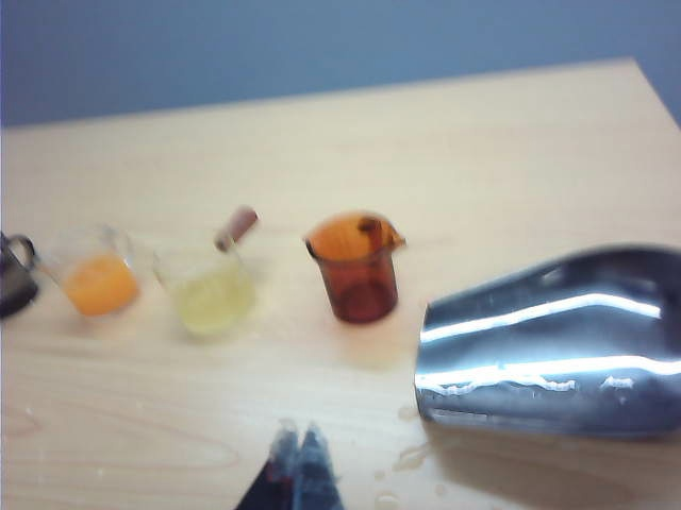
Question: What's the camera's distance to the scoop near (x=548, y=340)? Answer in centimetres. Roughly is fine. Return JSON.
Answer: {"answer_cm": 28}

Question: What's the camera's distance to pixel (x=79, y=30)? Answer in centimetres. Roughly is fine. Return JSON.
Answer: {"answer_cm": 75}

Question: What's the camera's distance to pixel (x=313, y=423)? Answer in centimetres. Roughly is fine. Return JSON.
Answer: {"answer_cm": 28}

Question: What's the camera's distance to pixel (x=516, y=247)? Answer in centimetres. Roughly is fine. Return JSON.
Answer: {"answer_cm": 37}

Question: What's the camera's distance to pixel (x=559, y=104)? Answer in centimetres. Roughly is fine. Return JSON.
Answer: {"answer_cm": 55}

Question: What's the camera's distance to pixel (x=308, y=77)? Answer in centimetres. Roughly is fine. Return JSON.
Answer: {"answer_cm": 72}

